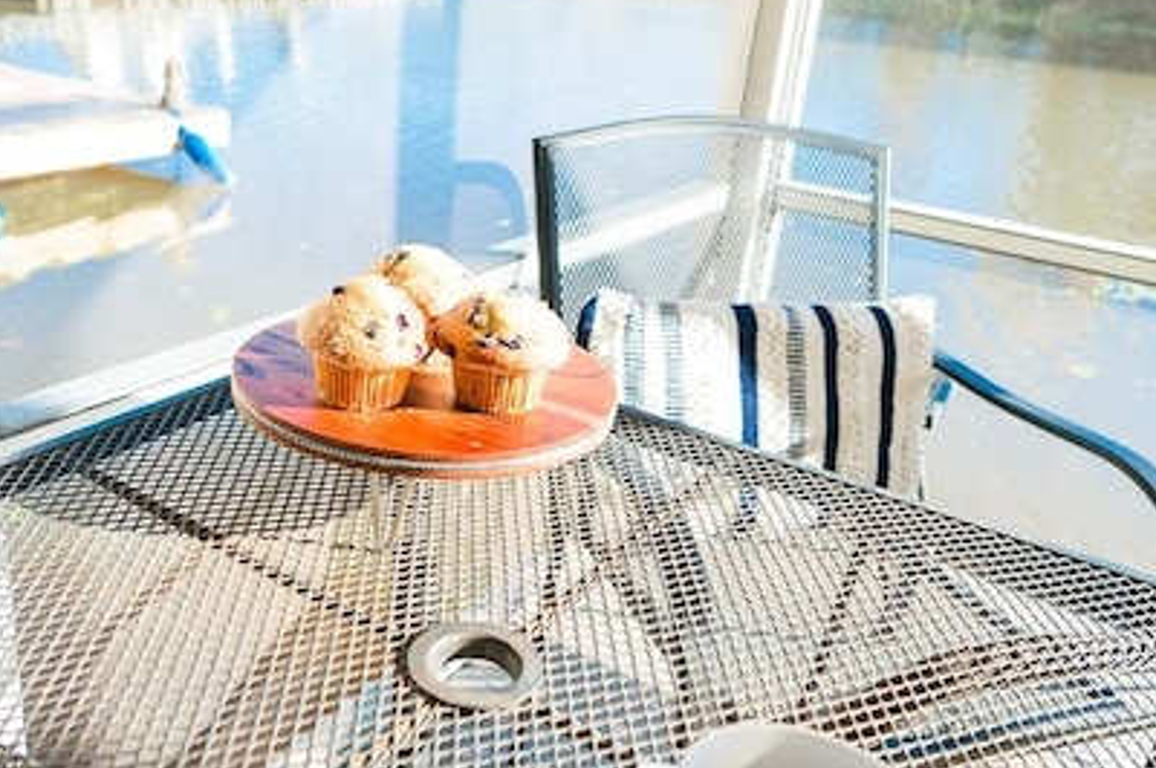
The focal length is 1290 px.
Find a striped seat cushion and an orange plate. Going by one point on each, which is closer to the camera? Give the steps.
Striped seat cushion: at (781, 376), depth ~ 111.1 cm
Orange plate: at (423, 414), depth ~ 78.2 cm
Compare the depths: 78.2 < 111.1
Closer to the camera: orange plate
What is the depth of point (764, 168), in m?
1.496
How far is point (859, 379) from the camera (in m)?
1.119
